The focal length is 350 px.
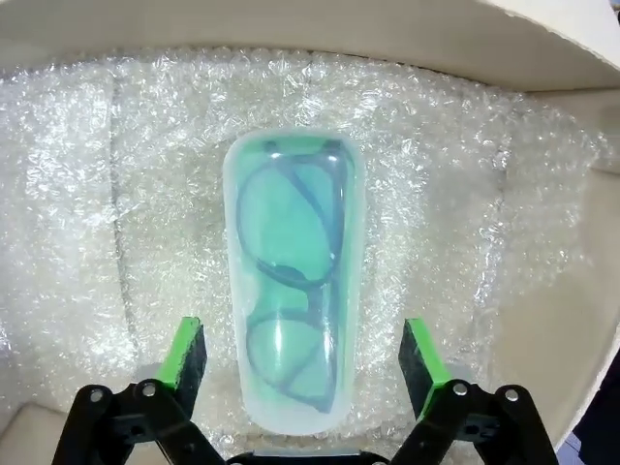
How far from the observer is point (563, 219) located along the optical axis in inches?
5.50

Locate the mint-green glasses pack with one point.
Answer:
[293,292]

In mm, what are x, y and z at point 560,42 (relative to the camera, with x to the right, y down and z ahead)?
(83, -65, 81)

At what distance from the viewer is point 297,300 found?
0.528 feet

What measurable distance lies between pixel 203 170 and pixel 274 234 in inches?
1.95

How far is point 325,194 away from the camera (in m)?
0.14

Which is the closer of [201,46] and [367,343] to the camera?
[201,46]

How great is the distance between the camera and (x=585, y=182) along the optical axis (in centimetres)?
12.5

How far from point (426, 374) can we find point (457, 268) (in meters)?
0.10

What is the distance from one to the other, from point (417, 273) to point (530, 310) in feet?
0.23

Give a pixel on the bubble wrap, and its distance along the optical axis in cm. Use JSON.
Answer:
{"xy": [117, 193], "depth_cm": 16.2}

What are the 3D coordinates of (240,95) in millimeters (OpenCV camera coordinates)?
(-33, -68, 155)

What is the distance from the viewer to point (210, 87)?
0.15m

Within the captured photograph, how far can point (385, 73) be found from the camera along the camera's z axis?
6.18 inches

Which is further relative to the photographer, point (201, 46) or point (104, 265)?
point (104, 265)

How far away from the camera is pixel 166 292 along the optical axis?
180mm

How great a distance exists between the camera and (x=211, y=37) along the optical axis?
0.427 feet

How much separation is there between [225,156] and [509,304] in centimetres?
17.4

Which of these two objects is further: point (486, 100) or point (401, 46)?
point (486, 100)
